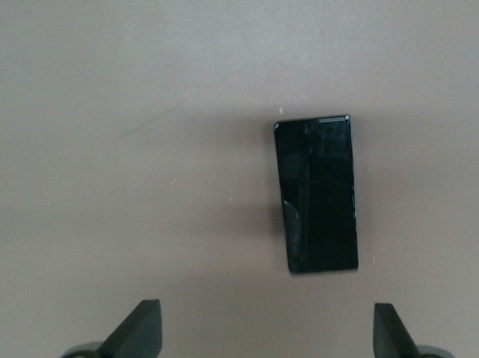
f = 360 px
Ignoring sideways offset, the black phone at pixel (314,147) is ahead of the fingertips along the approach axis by seven inches.
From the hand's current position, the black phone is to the right.
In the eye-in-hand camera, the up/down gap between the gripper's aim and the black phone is three inches up.
